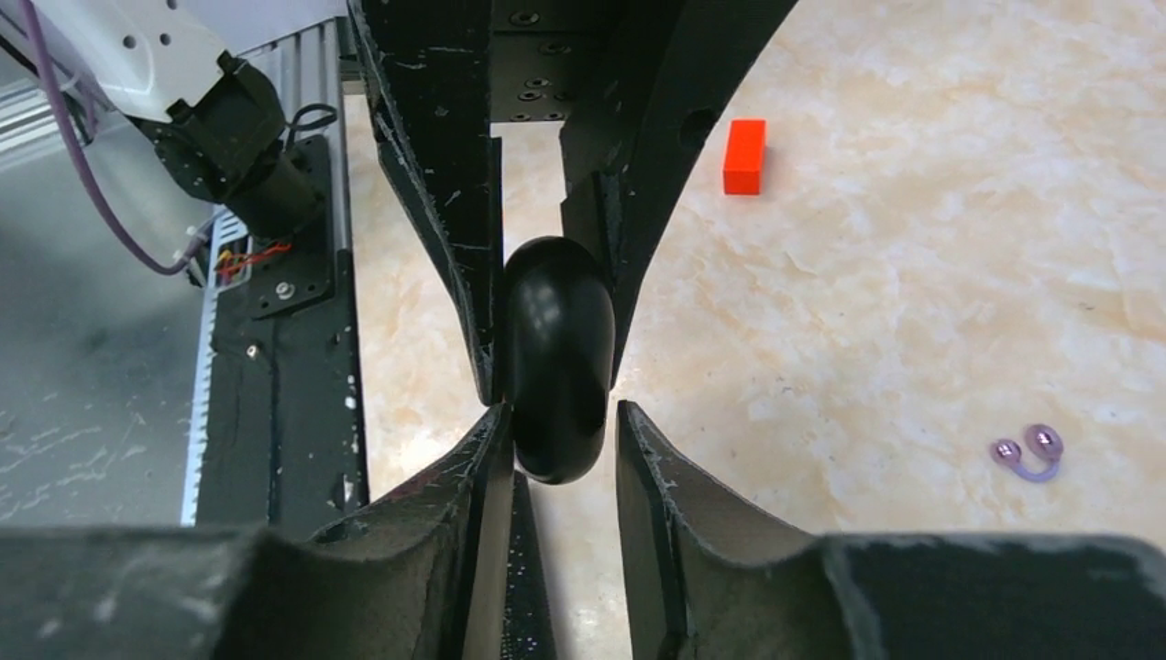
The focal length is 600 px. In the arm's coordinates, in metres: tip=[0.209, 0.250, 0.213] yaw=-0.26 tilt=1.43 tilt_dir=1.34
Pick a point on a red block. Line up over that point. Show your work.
Red block: at (747, 129)
Spot straight below the gripper: (645, 568)
Offset right in the picture ~ 0.092 m
Offset up in the picture ~ 0.286 m
Picture right, in the arm's axes = (cos(yaw), sin(yaw)) = (cos(-0.26), sin(-0.26)) = (0.966, -0.257)
Picture up, in the arm's axes = (-sin(yaw), cos(yaw)) = (0.257, 0.966)
Move = offset right * picture right + offset up * picture up = 0.092 * (0.966, -0.257) + 0.286 * (0.257, 0.966) = (0.162, 0.253) m
New position = tip + move = (0.209, 0.250) + (0.162, 0.253) = (0.371, 0.503) m
Distance to move = sqrt(0.162**2 + 0.253**2) = 0.300 m
Already lined up (within 0.02 m)? 0.300 >= 0.02, so no
